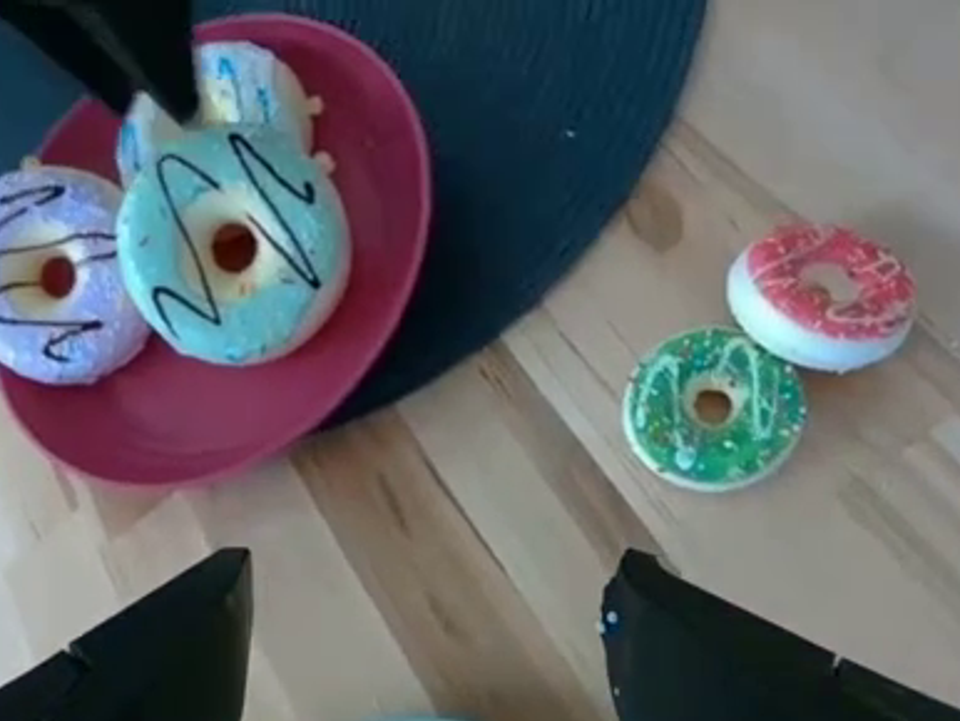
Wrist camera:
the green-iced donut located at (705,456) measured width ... 0.048 m.
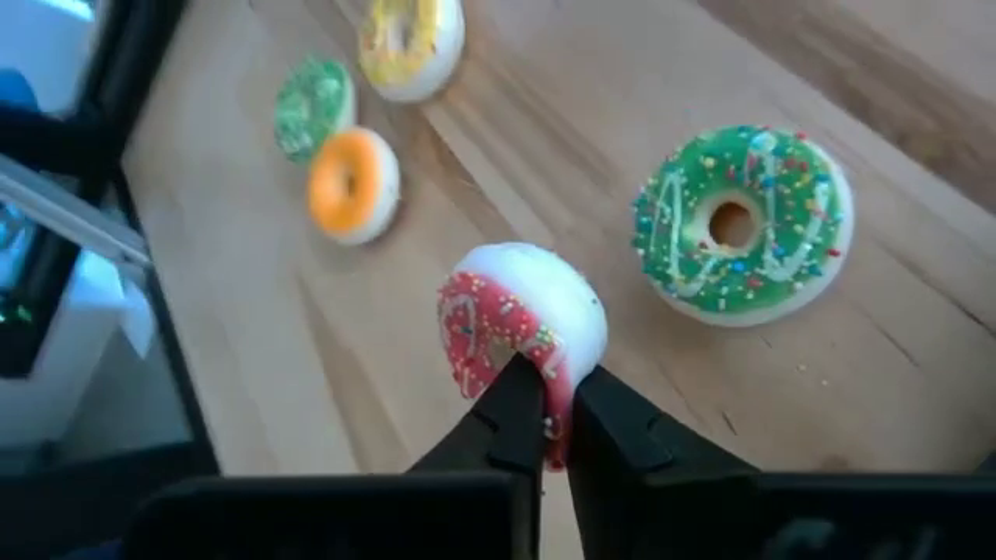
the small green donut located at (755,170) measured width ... 0.049 m.
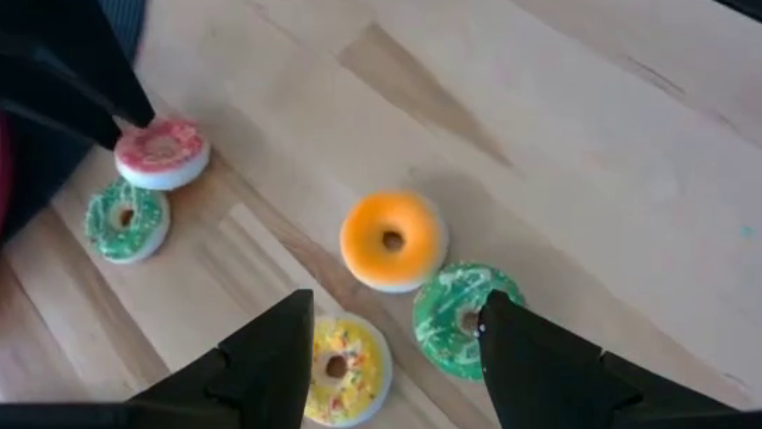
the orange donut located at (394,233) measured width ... 0.049 m.
